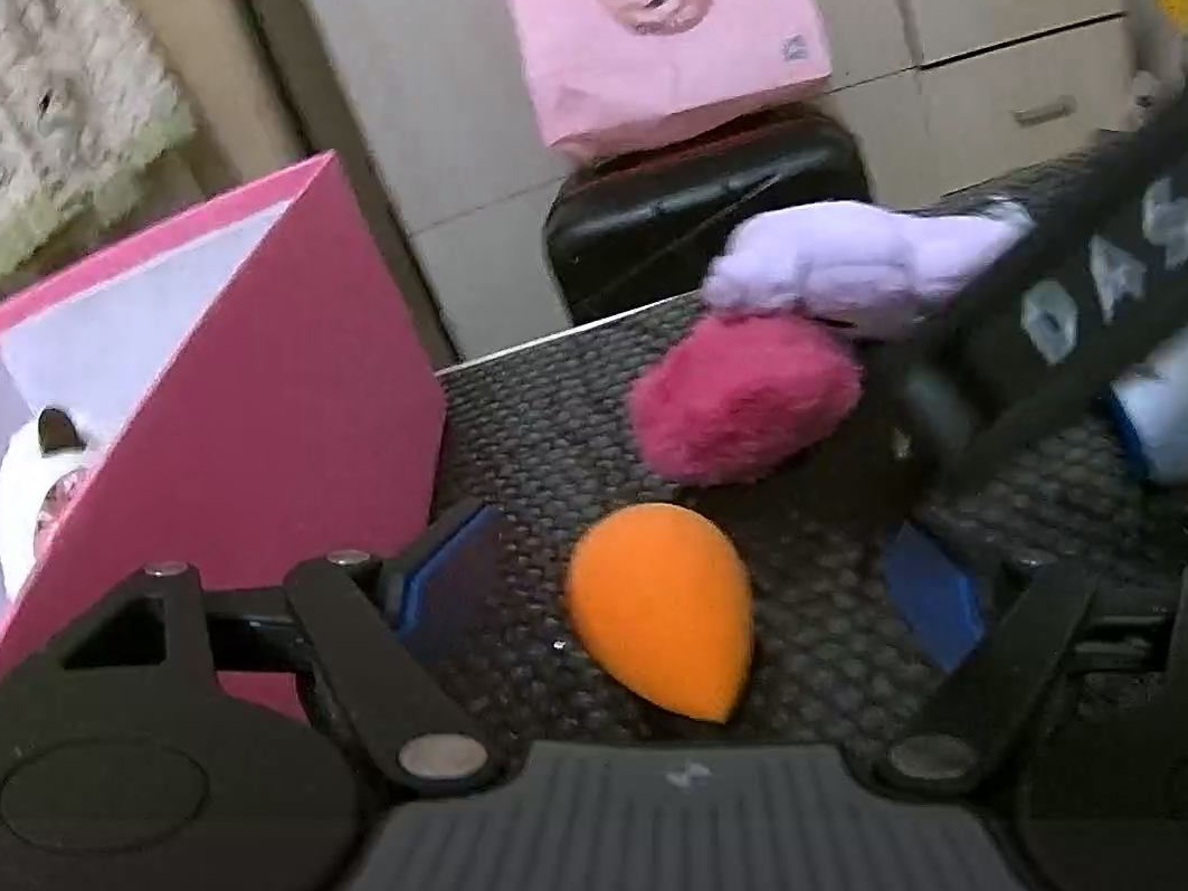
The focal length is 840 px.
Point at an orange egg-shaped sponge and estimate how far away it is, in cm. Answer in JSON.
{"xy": [661, 613], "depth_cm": 16.7}
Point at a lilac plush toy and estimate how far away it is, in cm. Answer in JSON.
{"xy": [856, 262], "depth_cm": 22.8}
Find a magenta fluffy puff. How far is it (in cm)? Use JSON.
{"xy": [744, 397], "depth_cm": 21.4}
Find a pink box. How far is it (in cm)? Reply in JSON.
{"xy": [226, 391], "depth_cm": 16.3}
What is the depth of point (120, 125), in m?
0.86
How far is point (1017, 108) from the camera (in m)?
1.05
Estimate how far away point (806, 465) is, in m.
0.23
